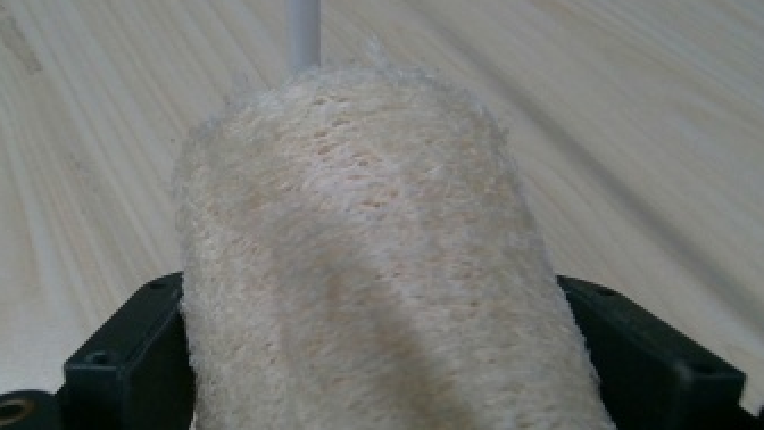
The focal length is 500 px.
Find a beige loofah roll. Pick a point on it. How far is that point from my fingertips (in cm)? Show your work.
Where the fingertips would meet: at (363, 304), depth ≈ 11.2 cm
Beige loofah roll: at (403, 419), depth ≈ 5.7 cm
Ahead = object depth − fingertip depth = 5.7 − 11.2 = -5.5 cm
Right of the fingertips ≈ 0.0 cm
Down from the fingertips ≈ 0.9 cm
Distance = √(ahead² + right² + down²) = √((-5.5)² + 0.0² + 0.9²) = 5.6 cm
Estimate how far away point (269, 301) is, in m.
0.066
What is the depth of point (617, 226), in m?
0.168
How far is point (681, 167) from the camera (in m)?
0.179
